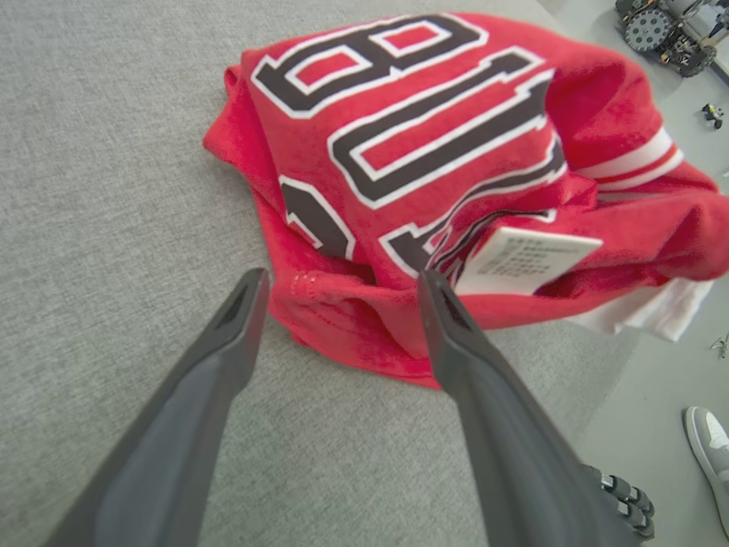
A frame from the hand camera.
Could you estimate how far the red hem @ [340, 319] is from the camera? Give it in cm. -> 13.0 centimetres
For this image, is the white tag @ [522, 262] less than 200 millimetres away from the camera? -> yes
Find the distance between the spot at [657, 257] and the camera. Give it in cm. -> 11.8 centimetres
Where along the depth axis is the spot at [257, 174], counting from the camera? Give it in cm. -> 13.2 centimetres
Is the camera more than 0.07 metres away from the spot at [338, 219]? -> yes
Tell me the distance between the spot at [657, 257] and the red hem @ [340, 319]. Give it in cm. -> 10.0 centimetres
